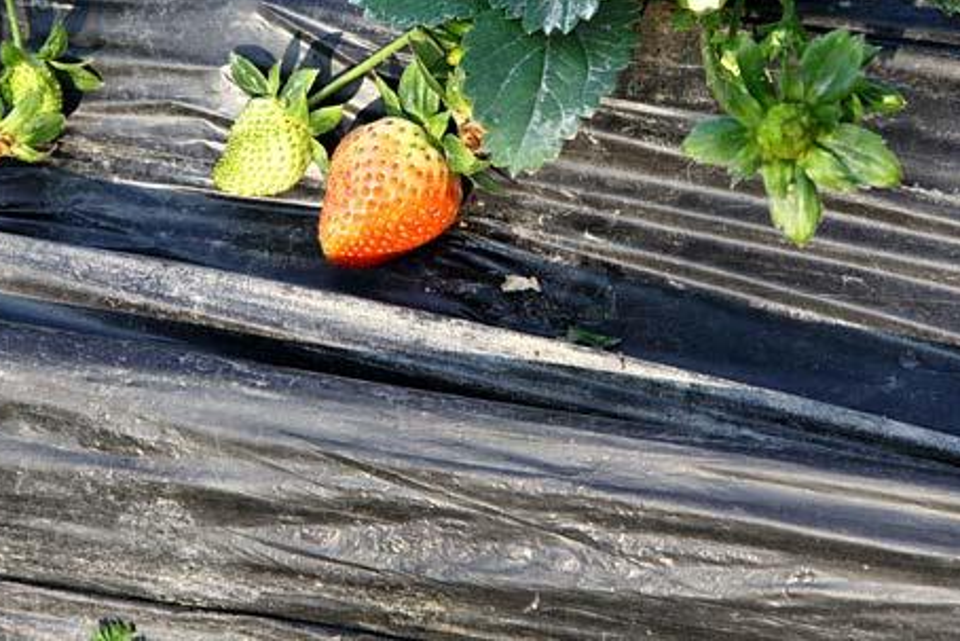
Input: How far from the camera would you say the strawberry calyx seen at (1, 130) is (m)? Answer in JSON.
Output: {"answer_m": 0.683}
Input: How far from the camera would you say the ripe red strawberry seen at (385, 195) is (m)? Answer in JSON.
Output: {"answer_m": 0.646}
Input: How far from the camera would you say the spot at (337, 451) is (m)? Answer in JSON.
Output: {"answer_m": 0.630}
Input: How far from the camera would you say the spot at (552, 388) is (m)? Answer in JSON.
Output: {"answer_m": 0.633}
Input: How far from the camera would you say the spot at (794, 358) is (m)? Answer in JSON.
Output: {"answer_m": 0.637}
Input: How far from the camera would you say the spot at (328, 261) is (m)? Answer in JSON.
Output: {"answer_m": 0.670}
